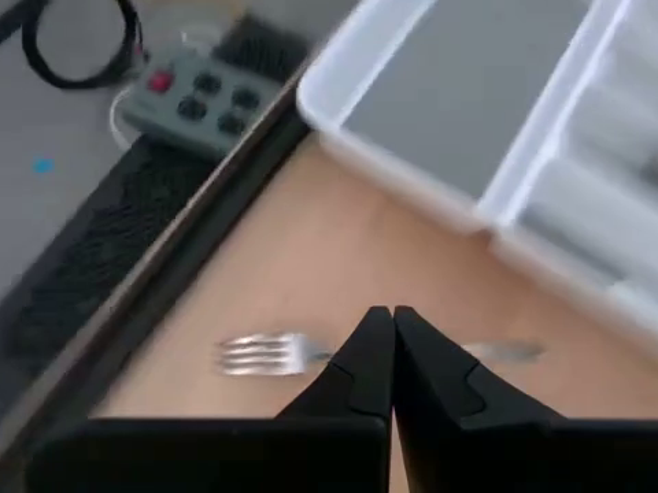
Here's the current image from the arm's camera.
Which object, the spot at 8,41 or the spot at 340,33, has more distance to the camera?
A) the spot at 8,41
B) the spot at 340,33
A
Which object, the spot at 14,254 or the spot at 539,303, has more distance to the camera?
A) the spot at 539,303
B) the spot at 14,254
B
Which object, the spot at 285,255 or the spot at 183,103, has more distance to the camera?
A) the spot at 285,255
B) the spot at 183,103
B
